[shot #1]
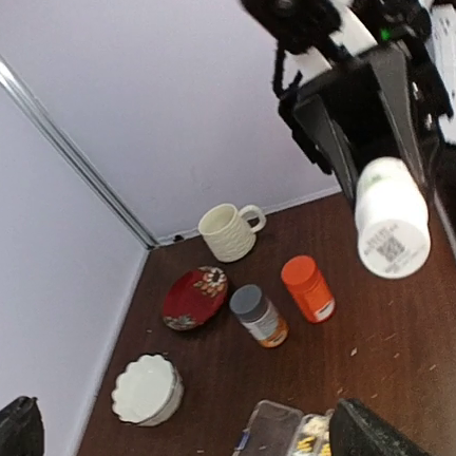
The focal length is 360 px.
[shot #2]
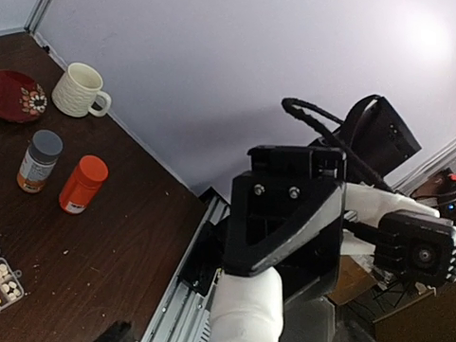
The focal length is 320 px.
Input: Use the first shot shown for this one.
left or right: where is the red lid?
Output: right
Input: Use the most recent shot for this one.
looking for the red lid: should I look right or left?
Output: left
